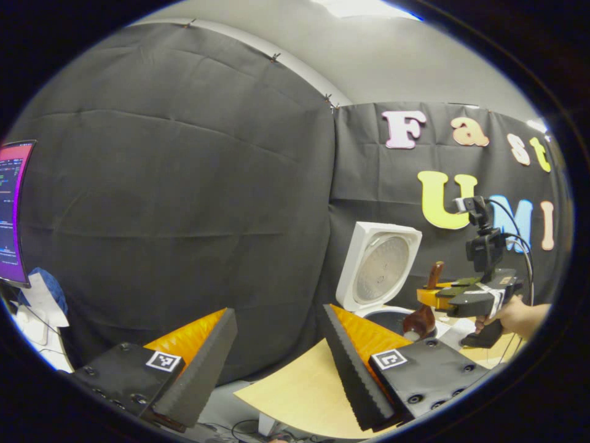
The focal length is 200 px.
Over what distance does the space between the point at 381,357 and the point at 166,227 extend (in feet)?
2.10

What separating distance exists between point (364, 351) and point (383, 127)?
4.771 ft

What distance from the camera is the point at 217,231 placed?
67.7 cm

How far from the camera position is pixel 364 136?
1206mm

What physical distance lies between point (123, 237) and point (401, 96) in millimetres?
3734

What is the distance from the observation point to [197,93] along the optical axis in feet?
1.69

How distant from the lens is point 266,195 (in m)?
0.86

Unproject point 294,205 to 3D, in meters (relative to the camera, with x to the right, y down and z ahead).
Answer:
(-0.001, -0.093, 1.018)

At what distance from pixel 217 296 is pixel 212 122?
0.77 meters

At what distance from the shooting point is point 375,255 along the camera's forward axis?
0.46 meters

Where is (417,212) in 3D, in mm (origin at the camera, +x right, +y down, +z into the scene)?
(685, -58, 942)

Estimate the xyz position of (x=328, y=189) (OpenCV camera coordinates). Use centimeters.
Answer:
(22.0, -23.8, 124.9)

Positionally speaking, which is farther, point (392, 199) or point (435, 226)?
point (392, 199)

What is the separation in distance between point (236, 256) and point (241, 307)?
0.28 metres

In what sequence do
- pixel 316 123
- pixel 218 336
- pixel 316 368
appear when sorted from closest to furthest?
pixel 218 336
pixel 316 368
pixel 316 123

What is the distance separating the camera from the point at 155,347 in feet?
0.21

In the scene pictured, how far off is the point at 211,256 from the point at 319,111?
125.5cm

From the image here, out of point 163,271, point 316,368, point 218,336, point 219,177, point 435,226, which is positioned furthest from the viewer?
point 435,226

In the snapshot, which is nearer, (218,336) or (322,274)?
(218,336)

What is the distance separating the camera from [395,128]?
3.520 ft

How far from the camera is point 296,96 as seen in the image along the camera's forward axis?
0.99 meters

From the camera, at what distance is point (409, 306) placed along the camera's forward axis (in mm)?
864

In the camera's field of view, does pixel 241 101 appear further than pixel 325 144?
No
